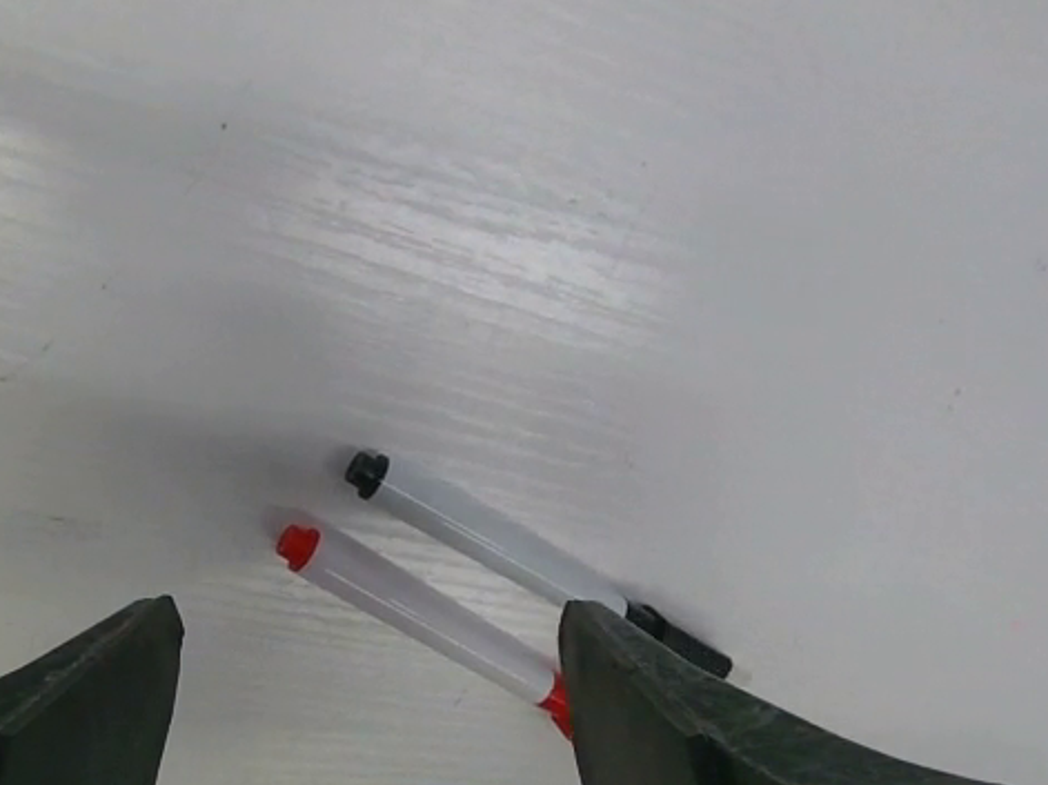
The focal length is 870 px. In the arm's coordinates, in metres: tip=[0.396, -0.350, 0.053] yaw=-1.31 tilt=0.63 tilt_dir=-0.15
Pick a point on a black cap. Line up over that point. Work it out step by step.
Black cap: pixel (368, 468)
Where the gripper would land: (329, 555)
Offset right in the image ≈ 0.007 m
Offset up in the image ≈ 0.020 m
Image right, in the arm's axes = (cos(yaw), sin(yaw)) = (cos(-1.31), sin(-1.31)) = (0.258, -0.966)
Image up, in the arm's axes = (-sin(yaw), cos(yaw)) = (0.966, 0.258)
Move = offset right * image right + offset up * image up = 0.007 * (0.258, -0.966) + 0.020 * (0.966, 0.258) = (0.021, -0.002) m
New position = tip + move = (0.396, -0.350) + (0.021, -0.002) = (0.417, -0.352) m
Distance to move = sqrt(0.021^2 + (-0.002)^2) = 0.021 m
Lined up already (within 0.02 m)? 0.021 >= 0.02, so no
